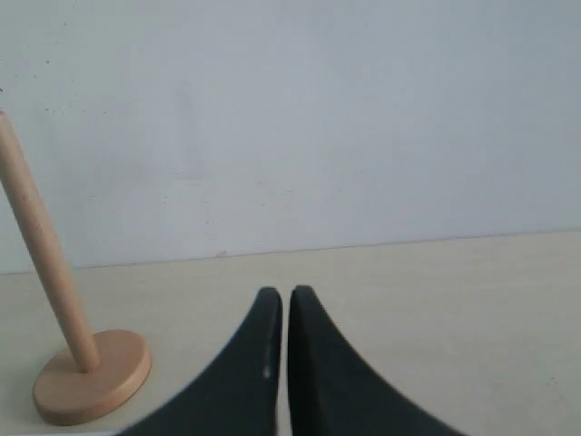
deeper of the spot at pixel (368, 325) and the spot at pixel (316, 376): The spot at pixel (368, 325).
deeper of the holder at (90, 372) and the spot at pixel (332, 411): The holder at (90, 372).
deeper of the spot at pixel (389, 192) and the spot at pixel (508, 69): The spot at pixel (389, 192).
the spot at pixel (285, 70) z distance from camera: 0.620 meters.
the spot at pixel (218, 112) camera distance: 0.653 meters.
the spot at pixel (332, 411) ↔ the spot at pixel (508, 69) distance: 0.634 meters.
